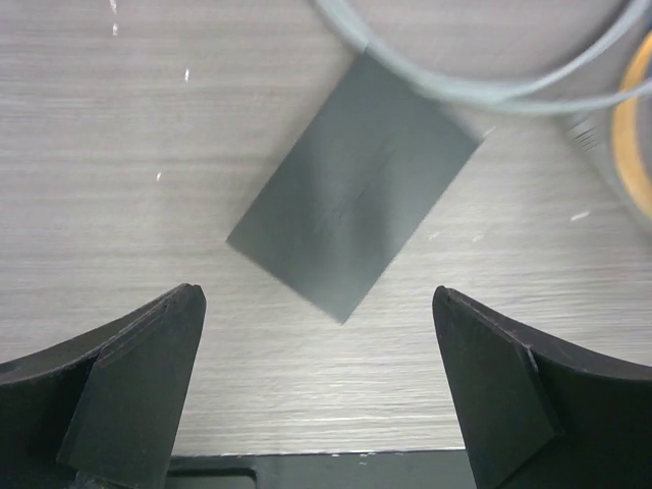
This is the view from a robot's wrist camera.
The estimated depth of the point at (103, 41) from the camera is 26.9 centimetres.
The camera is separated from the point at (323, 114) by 25.9 centimetres.
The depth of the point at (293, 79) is 27.8 centimetres.
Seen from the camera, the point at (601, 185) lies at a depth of 29.8 centimetres.
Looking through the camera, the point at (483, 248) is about 30.0 centimetres away.
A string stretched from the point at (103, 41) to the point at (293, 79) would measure 13.1 centimetres.
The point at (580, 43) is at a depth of 28.5 centimetres.
